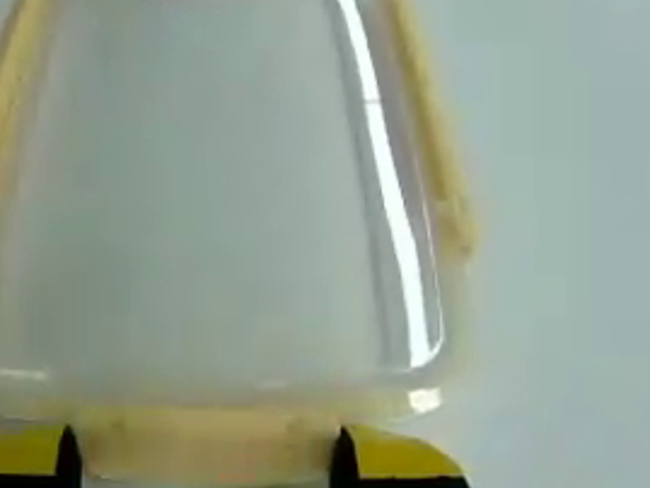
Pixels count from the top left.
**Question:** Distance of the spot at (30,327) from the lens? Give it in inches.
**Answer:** approx. 4.9 inches

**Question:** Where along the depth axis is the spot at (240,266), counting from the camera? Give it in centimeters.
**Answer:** approx. 14.6 centimeters

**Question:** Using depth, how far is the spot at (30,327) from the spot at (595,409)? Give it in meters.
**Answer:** approx. 0.178 meters

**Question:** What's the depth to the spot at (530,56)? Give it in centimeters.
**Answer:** approx. 21.3 centimeters

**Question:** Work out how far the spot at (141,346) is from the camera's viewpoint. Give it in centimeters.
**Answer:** approx. 13.0 centimeters

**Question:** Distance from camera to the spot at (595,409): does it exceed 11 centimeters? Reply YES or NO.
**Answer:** YES

